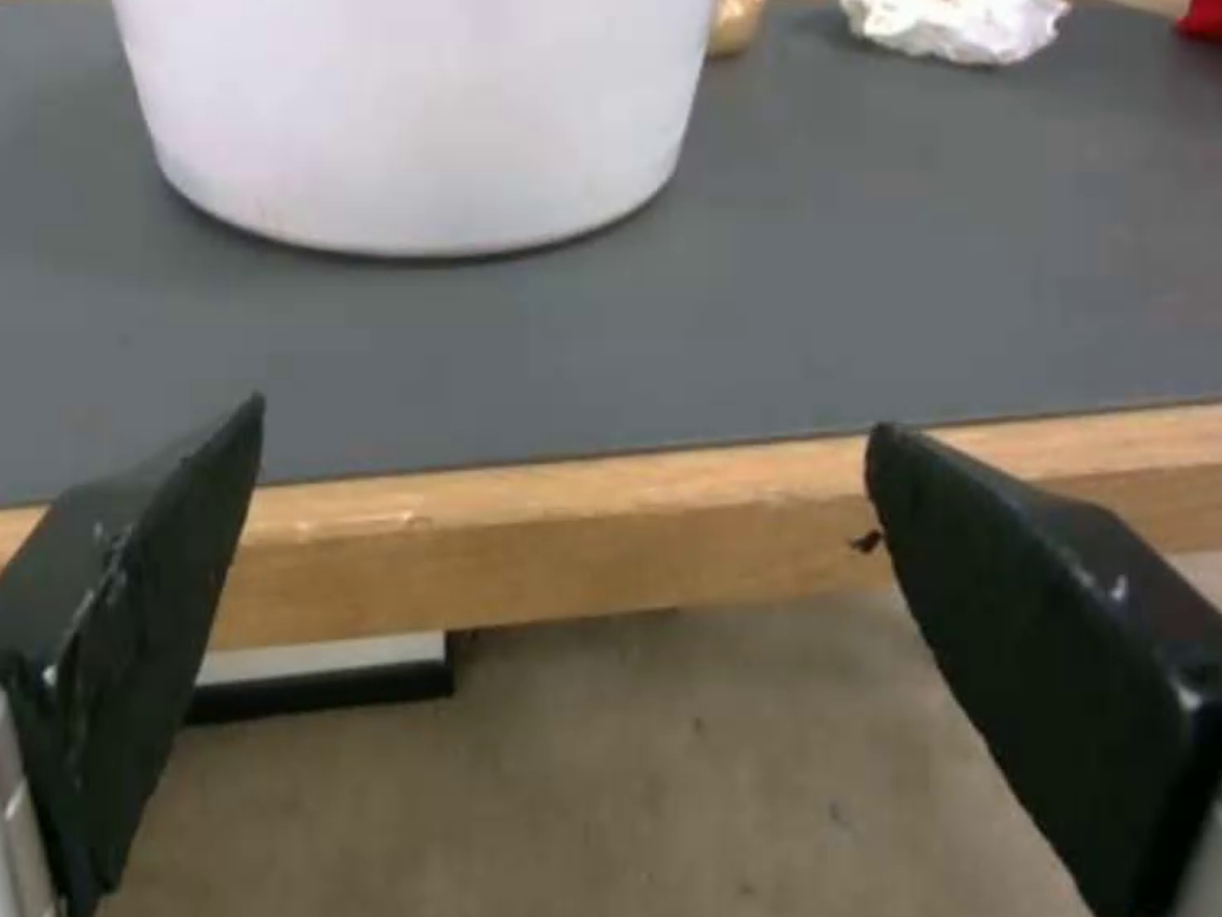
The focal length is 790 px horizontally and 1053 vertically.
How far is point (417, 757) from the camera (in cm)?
105.0
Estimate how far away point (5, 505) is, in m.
0.155
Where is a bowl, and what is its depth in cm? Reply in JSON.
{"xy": [414, 38], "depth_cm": 19.3}
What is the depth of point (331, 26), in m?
0.192
